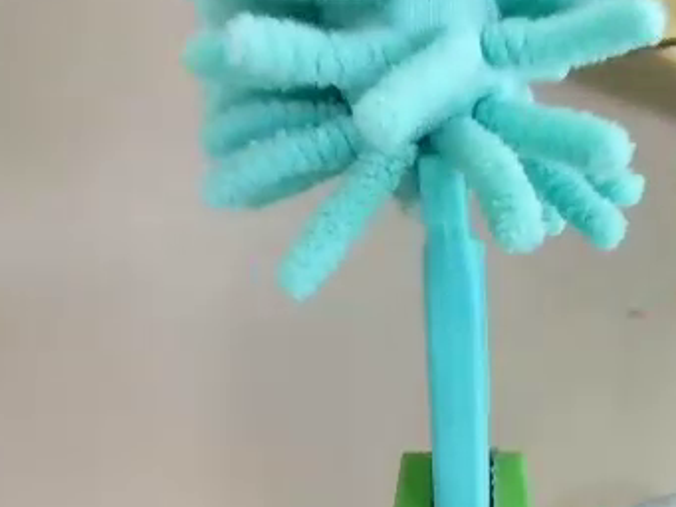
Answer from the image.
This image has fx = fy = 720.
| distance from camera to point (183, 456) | 432 mm |
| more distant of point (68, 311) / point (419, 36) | Point (68, 311) |
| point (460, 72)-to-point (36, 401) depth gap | 282 mm |
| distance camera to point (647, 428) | 662 mm |
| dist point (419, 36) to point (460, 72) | 8 mm |
